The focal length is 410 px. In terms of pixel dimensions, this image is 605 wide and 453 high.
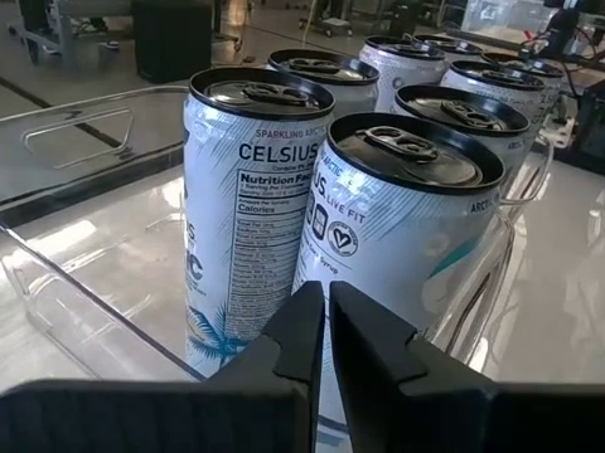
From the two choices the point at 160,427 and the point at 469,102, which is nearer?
the point at 160,427

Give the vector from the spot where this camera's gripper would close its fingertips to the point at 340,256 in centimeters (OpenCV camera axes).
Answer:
(0.3, -1.1, 1.0)

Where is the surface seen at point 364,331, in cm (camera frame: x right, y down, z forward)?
(1.1, 1.9, 7.5)

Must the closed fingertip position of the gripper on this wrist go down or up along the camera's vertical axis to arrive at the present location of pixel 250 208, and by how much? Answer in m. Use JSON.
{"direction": "up", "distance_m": 0.027}

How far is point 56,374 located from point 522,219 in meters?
0.431

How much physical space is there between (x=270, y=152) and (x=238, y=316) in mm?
76

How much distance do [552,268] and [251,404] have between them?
0.399 m

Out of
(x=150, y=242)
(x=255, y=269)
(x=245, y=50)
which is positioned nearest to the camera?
(x=255, y=269)

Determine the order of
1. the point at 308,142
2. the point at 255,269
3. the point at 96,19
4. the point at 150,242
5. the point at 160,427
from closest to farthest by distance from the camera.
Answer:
the point at 160,427 < the point at 308,142 < the point at 255,269 < the point at 150,242 < the point at 96,19

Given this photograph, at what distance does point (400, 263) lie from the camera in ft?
0.373

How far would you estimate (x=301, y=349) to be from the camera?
0.067 metres

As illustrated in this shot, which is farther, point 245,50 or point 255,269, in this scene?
point 245,50

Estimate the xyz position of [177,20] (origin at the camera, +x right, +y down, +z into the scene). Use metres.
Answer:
(-1.005, -1.649, 3.242)

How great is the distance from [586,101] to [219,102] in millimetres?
638

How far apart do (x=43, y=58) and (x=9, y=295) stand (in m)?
3.836

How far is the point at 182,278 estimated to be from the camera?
284 millimetres

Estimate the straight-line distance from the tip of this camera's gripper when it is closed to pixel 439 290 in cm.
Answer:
3.6

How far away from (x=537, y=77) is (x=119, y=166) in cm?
33.7

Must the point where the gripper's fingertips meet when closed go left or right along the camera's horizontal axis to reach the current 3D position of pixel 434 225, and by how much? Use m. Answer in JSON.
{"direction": "right", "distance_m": 0.027}

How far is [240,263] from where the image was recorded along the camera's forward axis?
16.0 centimetres

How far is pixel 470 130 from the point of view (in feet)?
0.497

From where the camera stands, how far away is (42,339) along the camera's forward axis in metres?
0.227

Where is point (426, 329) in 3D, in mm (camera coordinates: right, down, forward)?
(40, 33, 133)

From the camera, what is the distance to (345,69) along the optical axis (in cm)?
20.8

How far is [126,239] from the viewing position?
0.309 meters

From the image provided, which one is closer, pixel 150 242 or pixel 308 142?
pixel 308 142

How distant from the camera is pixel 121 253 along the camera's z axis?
0.970 feet
